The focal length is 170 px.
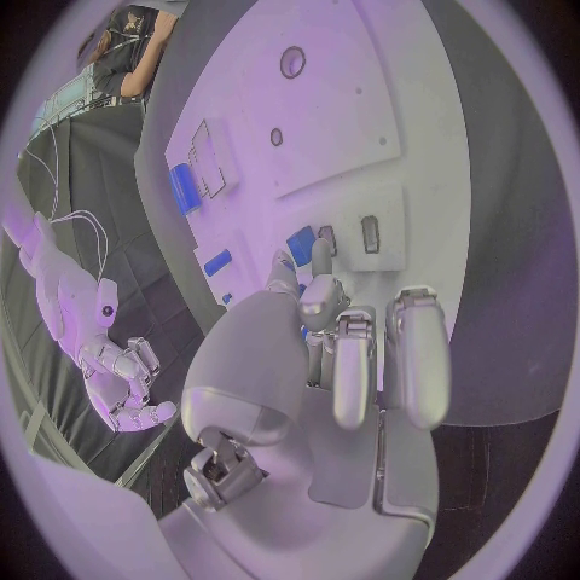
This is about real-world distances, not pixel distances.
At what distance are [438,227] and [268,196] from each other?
0.150 metres

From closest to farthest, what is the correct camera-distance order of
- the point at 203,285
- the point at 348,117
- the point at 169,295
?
the point at 348,117 < the point at 203,285 < the point at 169,295

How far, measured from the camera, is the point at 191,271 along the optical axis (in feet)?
1.282

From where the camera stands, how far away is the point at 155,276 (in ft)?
2.555

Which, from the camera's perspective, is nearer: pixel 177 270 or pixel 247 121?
pixel 247 121

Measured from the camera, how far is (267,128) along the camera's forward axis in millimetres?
114

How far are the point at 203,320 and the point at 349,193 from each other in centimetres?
58.1

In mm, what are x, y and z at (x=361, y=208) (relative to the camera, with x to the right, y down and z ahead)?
(50, -48, 108)

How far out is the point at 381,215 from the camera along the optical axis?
10.3 cm

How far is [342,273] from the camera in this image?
152 millimetres

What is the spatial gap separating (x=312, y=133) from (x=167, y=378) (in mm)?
1365

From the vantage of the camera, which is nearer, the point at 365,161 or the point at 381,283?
the point at 365,161

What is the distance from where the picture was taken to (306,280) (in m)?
0.182

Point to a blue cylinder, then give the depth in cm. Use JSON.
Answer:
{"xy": [184, 186], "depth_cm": 19.0}

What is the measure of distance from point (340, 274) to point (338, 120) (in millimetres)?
106

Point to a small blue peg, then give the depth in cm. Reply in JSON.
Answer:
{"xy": [302, 245], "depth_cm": 12.7}

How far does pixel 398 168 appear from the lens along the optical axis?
86mm

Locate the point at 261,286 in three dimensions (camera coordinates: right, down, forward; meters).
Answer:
(-0.045, -0.004, 0.228)

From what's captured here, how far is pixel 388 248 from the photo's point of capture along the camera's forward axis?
110 mm
